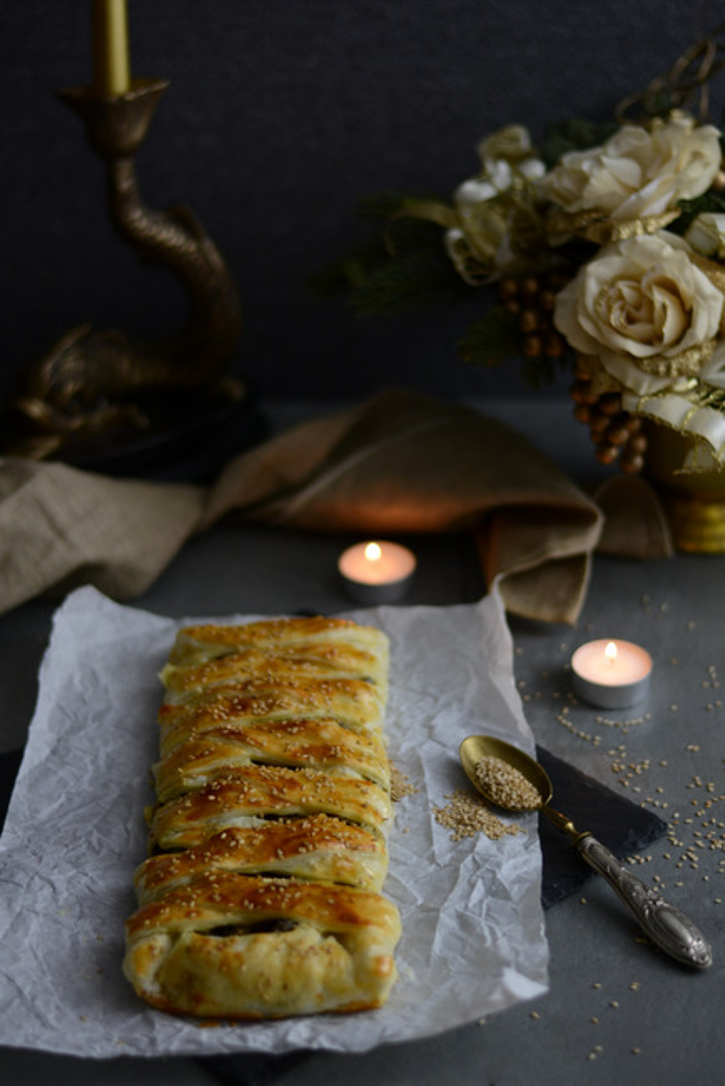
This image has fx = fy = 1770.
Question: Find out if the golden baked pastry at 268,826 is farther than 13 inches from the camera
(Y/N)
Answer: Y

Question: Tell me the distance between the lit tea light candle at 612,674 and the gold berry cluster at 535,313. Give it in inches. Reply in plain English.
Answer: roughly 7.8 inches

Question: Where along the depth axis is the gold berry cluster at 535,313, counting from the camera, in inches? Reply in plain English.
Answer: 37.1 inches or so.

Question: I'd like the distance from the camera to the lit tea light candle at 612,674. Give it in inches. Reply in plain English.
Answer: About 35.4 inches.

